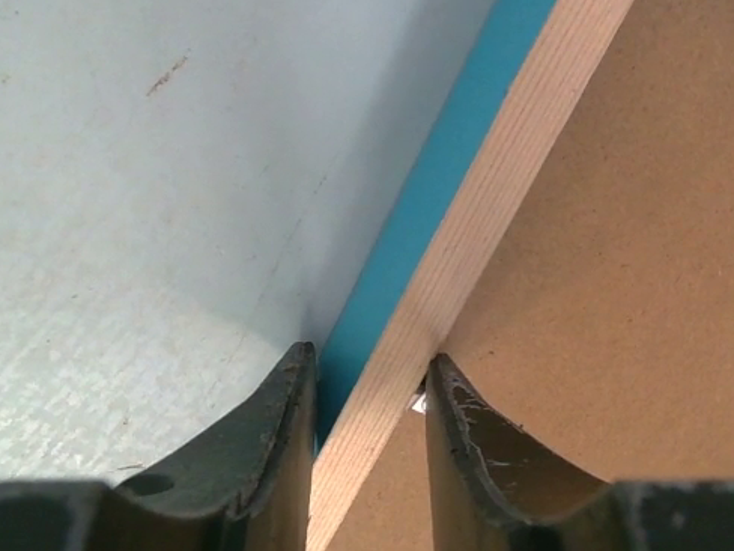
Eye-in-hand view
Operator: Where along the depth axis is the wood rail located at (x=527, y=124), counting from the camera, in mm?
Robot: 121 millimeters or so.
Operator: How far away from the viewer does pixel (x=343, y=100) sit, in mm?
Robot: It's 124 millimeters away.
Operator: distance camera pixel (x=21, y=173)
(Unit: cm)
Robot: Pixel (x=21, y=173) sits about 11.3 centimeters away.
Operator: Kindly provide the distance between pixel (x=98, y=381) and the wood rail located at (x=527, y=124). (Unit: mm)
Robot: Somewhere around 101 millimeters.
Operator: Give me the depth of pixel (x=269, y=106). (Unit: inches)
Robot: It's 4.7 inches away.
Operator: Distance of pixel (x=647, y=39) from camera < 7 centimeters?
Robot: no
